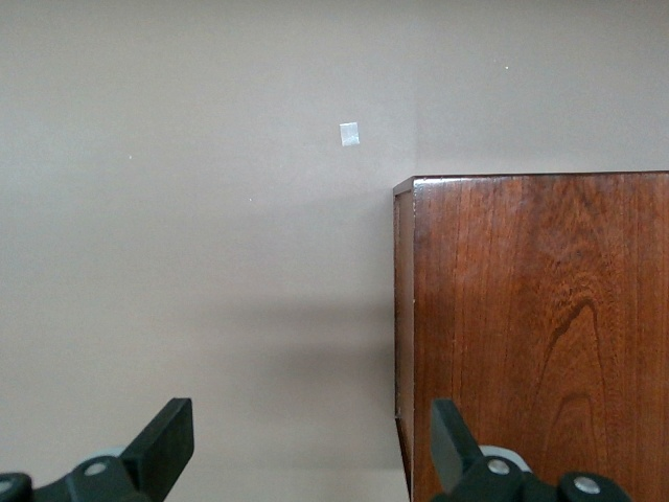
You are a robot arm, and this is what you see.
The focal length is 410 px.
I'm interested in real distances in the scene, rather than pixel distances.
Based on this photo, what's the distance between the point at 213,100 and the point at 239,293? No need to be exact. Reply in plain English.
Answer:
The Euclidean distance from the point at 213,100 to the point at 239,293 measures 11 inches.
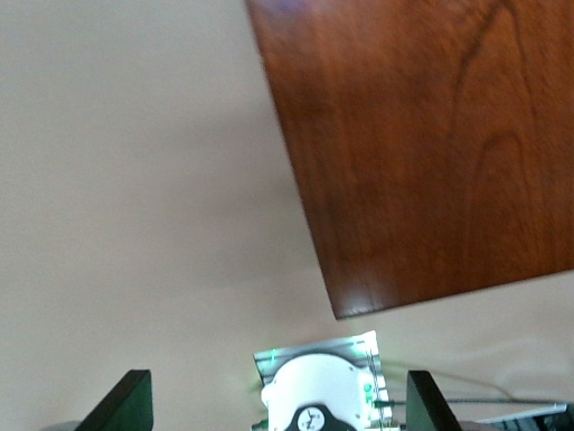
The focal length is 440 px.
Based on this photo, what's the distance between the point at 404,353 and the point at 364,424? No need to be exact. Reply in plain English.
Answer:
The Euclidean distance from the point at 404,353 to the point at 364,424 measures 5 inches.
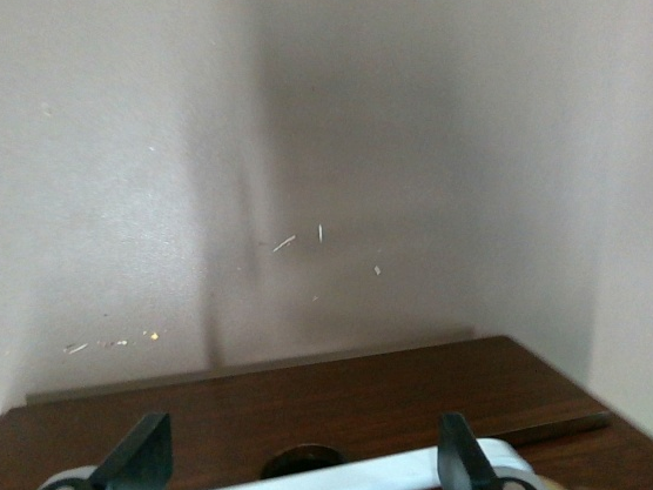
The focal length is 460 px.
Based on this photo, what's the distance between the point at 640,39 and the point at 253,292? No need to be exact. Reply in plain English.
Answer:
The Euclidean distance from the point at 640,39 to the point at 253,292 measures 13 inches.
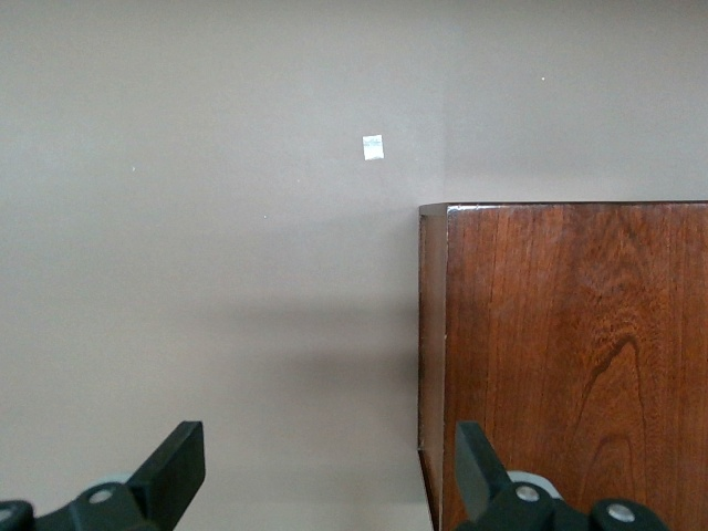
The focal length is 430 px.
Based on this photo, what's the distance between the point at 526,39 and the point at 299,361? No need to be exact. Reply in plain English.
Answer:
The Euclidean distance from the point at 526,39 to the point at 299,361 measures 20 inches.
